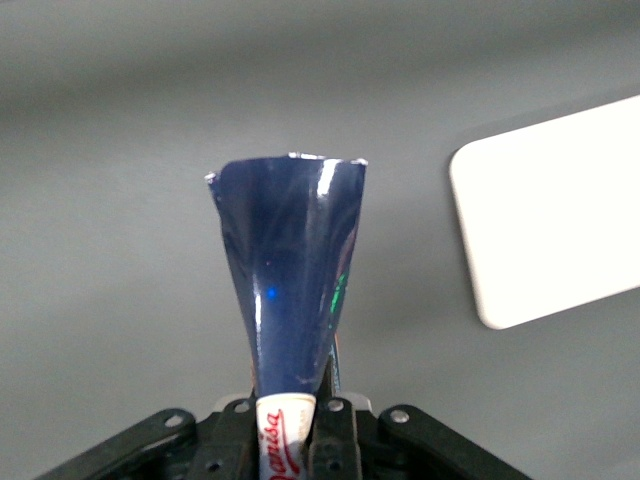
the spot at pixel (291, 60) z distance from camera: 38 centimeters
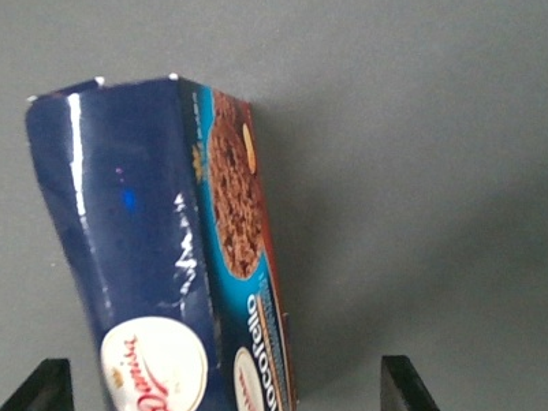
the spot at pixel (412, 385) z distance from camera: 13 centimeters
